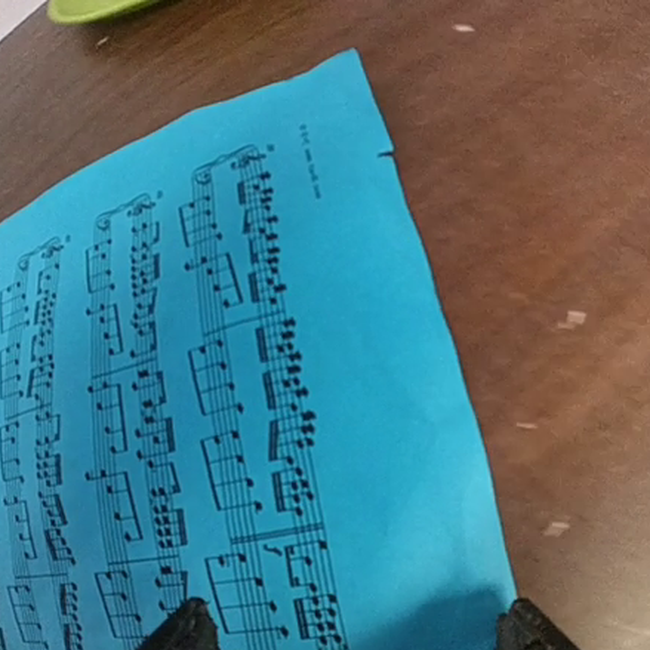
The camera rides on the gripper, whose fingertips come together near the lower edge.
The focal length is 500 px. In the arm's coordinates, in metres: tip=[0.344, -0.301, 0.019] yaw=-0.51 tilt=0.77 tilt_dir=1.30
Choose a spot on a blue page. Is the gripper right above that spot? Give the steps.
Blue page: pixel (179, 385)
Spot straight below the gripper: (366, 621)
Gap right in the image ~ -0.051 m
Gap up in the image ~ 0.058 m
Image right, in the arm's axes = (cos(yaw), sin(yaw)) = (cos(-0.51), sin(-0.51)) = (0.873, -0.488)
Image up, in the arm's axes = (-sin(yaw), cos(yaw)) = (0.488, 0.873)
Move = gap right * image right + gap up * image up = -0.051 * (0.873, -0.488) + 0.058 * (0.488, 0.873) = (-0.016, 0.076) m
Goal = tip + move = (0.344, -0.301) + (-0.016, 0.076) = (0.328, -0.225) m
Distance to move = sqrt((-0.016)**2 + 0.076**2) = 0.078 m
Lined up (within 0.02 m)? 0.078 >= 0.02, so no
